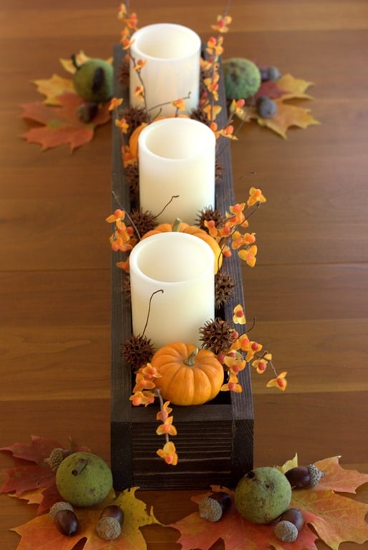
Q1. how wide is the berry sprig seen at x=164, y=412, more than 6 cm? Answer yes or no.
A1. no

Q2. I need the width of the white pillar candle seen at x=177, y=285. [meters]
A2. 0.075 m

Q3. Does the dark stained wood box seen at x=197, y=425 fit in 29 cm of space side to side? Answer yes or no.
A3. yes

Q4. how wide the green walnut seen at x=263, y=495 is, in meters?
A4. 0.052 m

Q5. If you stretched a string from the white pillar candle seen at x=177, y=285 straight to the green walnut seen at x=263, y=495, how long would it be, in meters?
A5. 0.201 m

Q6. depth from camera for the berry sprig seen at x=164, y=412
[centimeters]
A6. 123.9 cm

